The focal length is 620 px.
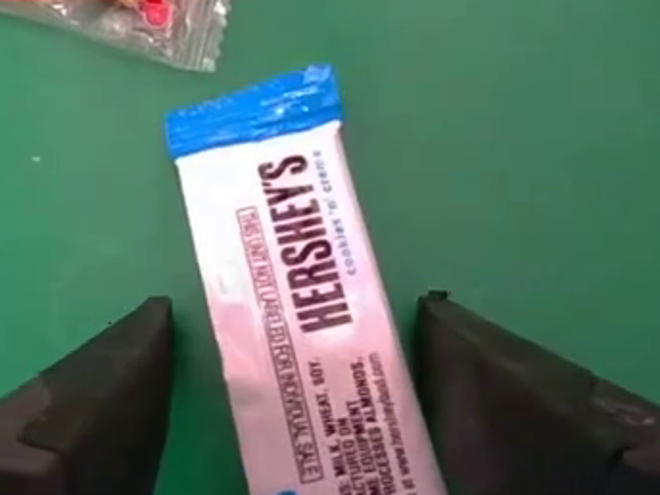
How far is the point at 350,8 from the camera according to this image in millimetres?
122

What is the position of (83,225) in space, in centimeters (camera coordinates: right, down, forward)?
(-4.5, -0.4, 10.7)

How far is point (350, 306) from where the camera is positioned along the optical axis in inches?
3.93

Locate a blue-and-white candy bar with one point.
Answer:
[311,315]

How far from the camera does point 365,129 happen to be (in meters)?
0.117

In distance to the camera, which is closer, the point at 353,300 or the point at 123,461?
the point at 123,461

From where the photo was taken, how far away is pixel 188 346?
0.105m

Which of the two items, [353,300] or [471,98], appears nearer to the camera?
[353,300]

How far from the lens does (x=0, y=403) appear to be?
6.5 centimetres

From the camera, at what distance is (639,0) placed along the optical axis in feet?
0.424

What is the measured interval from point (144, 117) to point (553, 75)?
7.8cm

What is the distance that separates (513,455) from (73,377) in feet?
0.178

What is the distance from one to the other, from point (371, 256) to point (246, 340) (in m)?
0.024

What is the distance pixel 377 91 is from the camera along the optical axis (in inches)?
4.68

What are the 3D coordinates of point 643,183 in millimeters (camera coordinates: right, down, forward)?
(56, -12, 120)

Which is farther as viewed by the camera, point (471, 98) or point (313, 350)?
point (471, 98)

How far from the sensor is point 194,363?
10.5 cm
